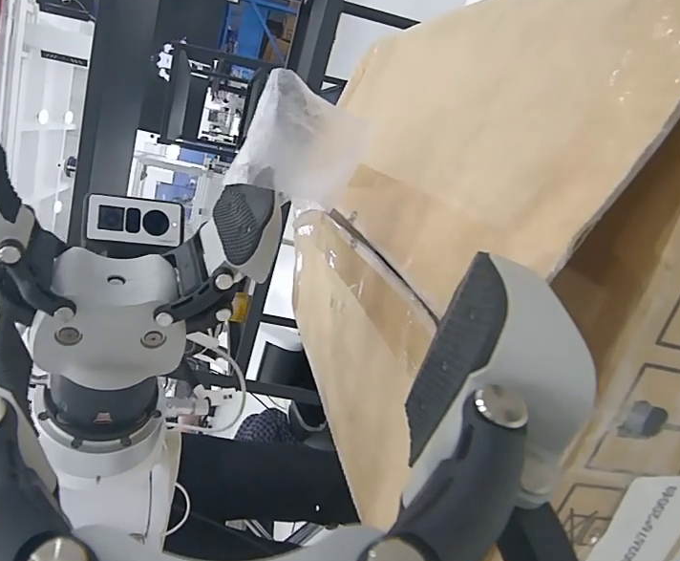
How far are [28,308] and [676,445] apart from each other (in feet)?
0.766

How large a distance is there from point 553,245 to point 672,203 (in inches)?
1.04

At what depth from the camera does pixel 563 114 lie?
0.128 metres

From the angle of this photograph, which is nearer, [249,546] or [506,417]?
[506,417]

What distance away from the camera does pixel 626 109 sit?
0.384ft

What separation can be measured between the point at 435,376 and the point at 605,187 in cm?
6.3

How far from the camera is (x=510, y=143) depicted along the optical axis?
0.144 meters

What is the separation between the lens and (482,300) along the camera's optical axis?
0.301ft

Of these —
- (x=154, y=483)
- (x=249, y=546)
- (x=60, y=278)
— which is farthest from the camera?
(x=249, y=546)

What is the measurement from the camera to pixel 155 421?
0.859ft

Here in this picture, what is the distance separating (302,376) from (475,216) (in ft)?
4.354

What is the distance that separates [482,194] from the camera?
0.148 metres

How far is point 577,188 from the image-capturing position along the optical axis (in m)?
0.120

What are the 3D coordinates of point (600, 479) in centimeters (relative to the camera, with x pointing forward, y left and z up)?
(14.3, -7.0, -5.4)

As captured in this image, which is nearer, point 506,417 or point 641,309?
point 506,417

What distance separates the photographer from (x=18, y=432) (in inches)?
2.74

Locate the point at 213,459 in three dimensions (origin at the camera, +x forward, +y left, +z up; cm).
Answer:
(85.7, 23.2, -33.4)

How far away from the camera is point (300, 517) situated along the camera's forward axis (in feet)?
2.936

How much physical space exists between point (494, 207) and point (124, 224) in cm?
23.0

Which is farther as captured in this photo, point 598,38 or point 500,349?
point 598,38

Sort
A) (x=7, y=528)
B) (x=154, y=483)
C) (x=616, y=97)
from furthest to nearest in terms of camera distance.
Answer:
(x=154, y=483) → (x=616, y=97) → (x=7, y=528)

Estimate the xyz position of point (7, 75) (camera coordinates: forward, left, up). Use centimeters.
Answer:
(452.2, 378.4, 229.7)

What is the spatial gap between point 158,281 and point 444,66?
167mm
